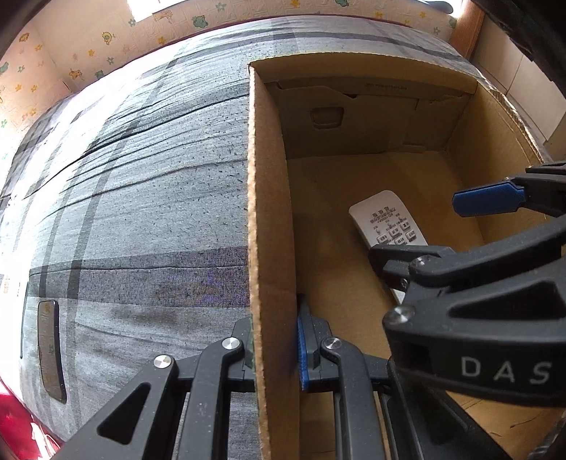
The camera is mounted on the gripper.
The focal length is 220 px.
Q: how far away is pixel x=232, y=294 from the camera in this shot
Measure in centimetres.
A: 17.3 cm
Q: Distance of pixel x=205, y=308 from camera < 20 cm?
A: Yes
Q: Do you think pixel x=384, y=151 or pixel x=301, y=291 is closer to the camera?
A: Pixel x=301, y=291
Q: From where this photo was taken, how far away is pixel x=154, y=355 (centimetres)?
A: 15.1 cm
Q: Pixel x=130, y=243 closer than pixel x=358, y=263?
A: No
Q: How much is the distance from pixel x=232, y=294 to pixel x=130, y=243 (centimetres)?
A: 13.9 cm
